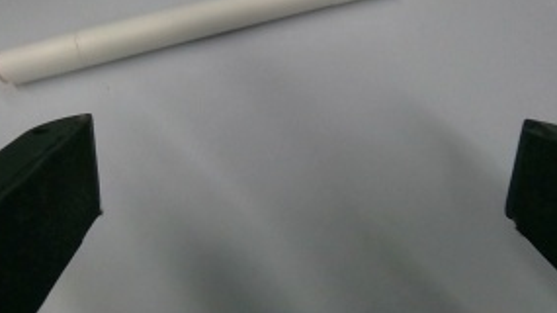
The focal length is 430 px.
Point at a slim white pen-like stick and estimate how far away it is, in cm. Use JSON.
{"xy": [106, 44], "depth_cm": 14.4}
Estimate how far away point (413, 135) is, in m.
0.14
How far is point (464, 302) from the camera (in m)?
0.12
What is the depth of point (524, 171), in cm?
7.6
